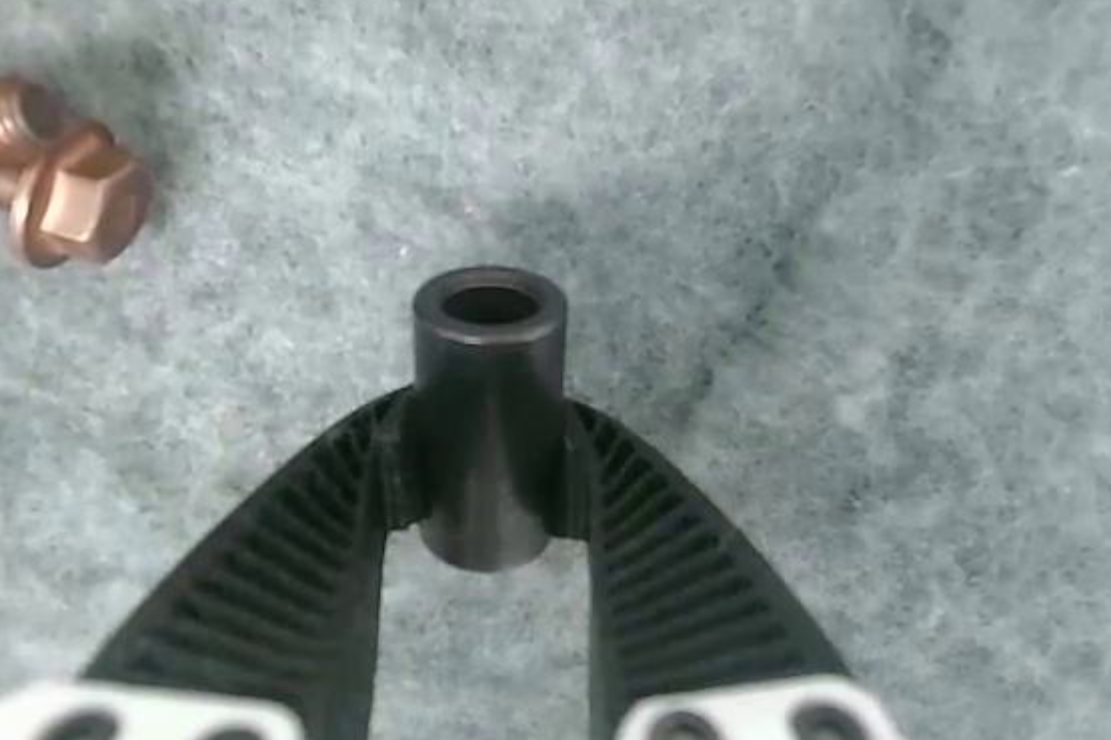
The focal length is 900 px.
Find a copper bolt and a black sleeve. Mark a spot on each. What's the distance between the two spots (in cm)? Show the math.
Copper bolt: at (39, 179), depth: about 11.1 cm
Black sleeve: at (491, 399), depth: about 10.7 cm
Gap across the image: about 6.2 cm
Depth gap = 11.1 - 10.7 = 0.4 cm
Distance = sqrt(gap across the image^2 + depth gap^2) = sqrt(6.2^2 + 0.4^2) = 6.2 cm
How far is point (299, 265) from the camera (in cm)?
13.1
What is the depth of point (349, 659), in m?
0.087
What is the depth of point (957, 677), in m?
0.142
